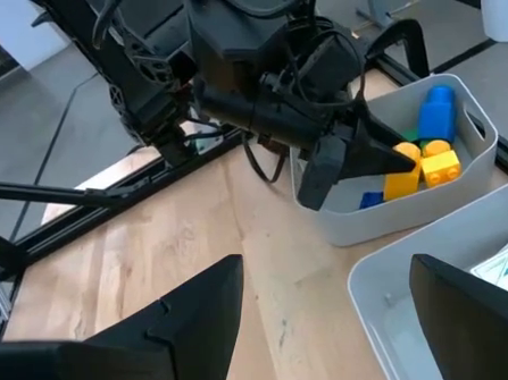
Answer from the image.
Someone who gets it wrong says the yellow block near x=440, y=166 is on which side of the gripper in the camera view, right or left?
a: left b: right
a
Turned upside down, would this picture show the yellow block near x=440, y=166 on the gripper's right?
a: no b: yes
a
